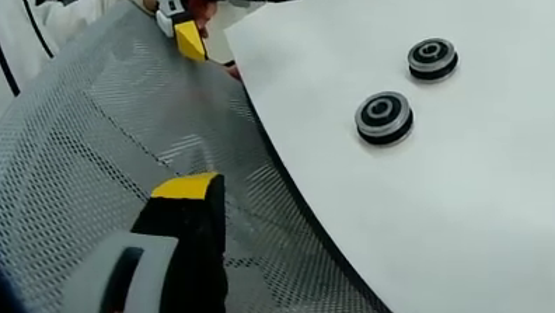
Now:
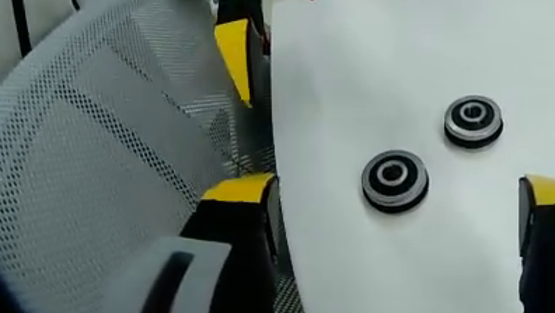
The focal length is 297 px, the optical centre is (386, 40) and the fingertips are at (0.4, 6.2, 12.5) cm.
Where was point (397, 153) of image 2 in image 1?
[381, 94]
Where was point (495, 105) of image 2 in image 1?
[447, 42]
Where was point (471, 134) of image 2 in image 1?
[431, 65]
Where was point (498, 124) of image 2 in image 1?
[452, 54]
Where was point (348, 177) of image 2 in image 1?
[341, 123]
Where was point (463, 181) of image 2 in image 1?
[435, 106]
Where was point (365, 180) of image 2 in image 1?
[358, 120]
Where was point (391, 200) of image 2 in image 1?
[383, 129]
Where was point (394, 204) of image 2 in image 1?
[386, 133]
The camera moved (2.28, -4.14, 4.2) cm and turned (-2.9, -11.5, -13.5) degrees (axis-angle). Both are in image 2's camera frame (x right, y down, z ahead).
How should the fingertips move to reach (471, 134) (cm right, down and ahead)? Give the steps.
In image 1: (431, 65)
Lens distortion: too large to triangulate
Depth ≈ 19.0 cm
Right of the camera ≈ 5.8 cm
Down from the camera ≈ 6.4 cm
Offset = (right, down, depth) - fingertips = (5.8, 6.4, 19.0) - (0.4, 6.2, 12.5) = (5.4, 0.2, 6.5) cm
Would closing now pinch that exact spot? no
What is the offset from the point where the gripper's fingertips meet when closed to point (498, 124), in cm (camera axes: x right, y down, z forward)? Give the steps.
In image 1: (452, 54)
Lens distortion: too large to triangulate
Depth ≈ 19.3 cm
Right of the camera ≈ 7.9 cm
Down from the camera ≈ 5.9 cm
Offset = (right, down, depth) - fingertips = (7.9, 5.9, 19.3) - (0.4, 6.2, 12.5) = (7.5, -0.3, 6.8) cm
Would closing now pinch that exact spot? no
